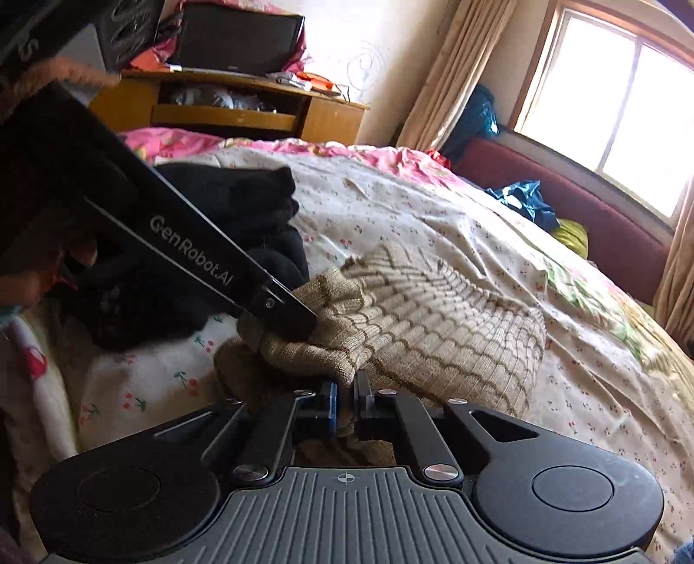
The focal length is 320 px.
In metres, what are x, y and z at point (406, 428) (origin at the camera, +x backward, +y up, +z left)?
(-0.071, -0.030, -0.014)

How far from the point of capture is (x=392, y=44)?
1789mm

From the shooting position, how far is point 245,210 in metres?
0.239

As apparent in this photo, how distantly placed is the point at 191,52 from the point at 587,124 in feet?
8.454

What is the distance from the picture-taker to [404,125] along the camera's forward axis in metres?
2.358

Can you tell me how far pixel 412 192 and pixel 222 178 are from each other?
0.438m

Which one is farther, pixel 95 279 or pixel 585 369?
pixel 585 369

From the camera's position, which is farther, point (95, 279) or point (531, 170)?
point (531, 170)

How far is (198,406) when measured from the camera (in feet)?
0.526

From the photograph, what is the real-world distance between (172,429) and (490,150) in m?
2.463

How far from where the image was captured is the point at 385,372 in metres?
0.146

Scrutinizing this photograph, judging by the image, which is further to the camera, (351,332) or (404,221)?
(404,221)

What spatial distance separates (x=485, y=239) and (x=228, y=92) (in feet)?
3.807

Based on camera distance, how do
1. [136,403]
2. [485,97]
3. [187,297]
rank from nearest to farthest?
[136,403] < [187,297] < [485,97]

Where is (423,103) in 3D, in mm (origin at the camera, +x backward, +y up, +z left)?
(-2113, 1504, -580)

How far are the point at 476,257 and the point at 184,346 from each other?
0.406 meters

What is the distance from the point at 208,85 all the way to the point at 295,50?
2.101ft

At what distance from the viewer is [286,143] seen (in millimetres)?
798

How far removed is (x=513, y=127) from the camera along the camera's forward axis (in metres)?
1.959

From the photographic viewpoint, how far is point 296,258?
11.64 inches

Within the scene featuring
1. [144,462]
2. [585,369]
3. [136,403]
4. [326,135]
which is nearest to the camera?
[144,462]

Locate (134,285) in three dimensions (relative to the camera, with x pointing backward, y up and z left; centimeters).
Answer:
(-17.8, 1.0, 13.9)

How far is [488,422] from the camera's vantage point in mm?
74
